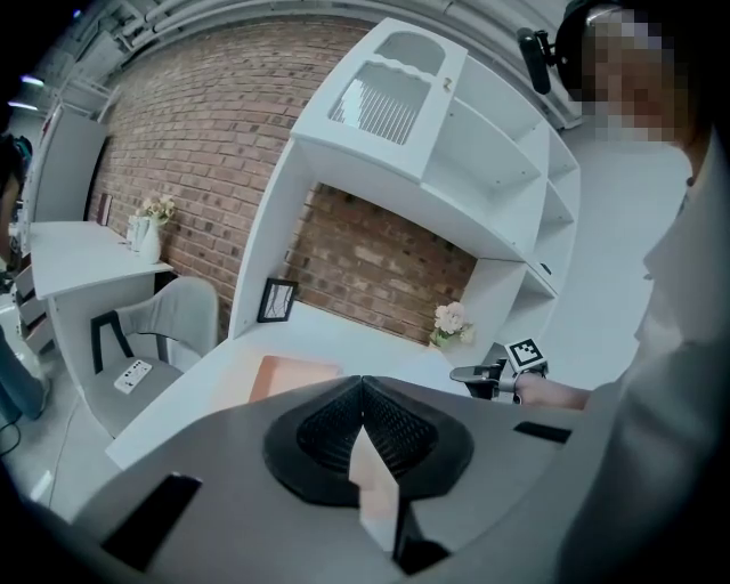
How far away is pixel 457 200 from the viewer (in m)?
0.572

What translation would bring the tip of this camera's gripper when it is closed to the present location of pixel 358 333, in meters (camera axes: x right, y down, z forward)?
(-0.016, 0.109, 0.547)

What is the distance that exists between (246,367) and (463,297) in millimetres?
731

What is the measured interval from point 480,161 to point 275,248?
782mm

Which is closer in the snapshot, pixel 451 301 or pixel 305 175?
pixel 305 175

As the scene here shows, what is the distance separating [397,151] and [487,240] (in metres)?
0.348

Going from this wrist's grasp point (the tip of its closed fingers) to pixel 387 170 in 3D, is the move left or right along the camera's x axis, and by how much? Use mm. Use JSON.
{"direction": "right", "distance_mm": 49}

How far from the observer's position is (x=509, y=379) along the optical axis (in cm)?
22.8

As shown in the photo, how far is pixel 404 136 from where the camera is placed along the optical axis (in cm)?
29.2

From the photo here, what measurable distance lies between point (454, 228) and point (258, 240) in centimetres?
54.0

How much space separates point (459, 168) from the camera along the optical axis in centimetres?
54.5

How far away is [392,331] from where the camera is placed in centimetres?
74.8

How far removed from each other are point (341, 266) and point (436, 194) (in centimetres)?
42.9

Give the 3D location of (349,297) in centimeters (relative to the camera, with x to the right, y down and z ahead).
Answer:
(-4.6, 2.1, 69.9)

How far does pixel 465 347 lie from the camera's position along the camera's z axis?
0.531 metres

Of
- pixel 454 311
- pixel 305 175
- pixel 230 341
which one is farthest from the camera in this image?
pixel 454 311

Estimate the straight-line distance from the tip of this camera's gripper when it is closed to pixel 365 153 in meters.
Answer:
0.386

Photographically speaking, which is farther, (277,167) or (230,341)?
(230,341)

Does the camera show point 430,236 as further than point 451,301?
No

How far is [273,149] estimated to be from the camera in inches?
21.29

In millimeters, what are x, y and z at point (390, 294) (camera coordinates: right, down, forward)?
(124, 12, 711)

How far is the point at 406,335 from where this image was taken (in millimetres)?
758

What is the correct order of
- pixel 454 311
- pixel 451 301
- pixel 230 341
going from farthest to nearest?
1. pixel 451 301
2. pixel 454 311
3. pixel 230 341

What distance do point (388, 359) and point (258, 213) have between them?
2.009 ft

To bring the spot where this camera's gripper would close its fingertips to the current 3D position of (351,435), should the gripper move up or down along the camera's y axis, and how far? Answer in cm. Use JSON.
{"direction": "down", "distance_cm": 3.5}

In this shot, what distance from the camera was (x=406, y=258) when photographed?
683 mm

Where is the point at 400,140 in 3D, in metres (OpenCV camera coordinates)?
(0.086, -0.325, 0.294)
